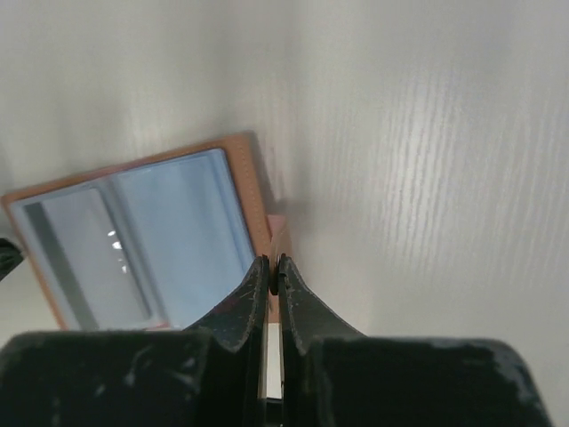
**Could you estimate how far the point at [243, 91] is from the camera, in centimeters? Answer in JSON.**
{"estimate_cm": 17.6}

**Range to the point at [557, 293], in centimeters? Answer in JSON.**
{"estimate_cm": 18.5}

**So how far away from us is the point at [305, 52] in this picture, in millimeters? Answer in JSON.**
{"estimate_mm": 167}

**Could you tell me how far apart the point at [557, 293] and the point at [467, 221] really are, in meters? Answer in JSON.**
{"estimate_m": 0.065}

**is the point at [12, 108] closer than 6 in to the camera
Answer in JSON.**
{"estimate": false}

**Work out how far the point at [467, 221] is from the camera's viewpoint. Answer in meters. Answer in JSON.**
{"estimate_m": 0.180}

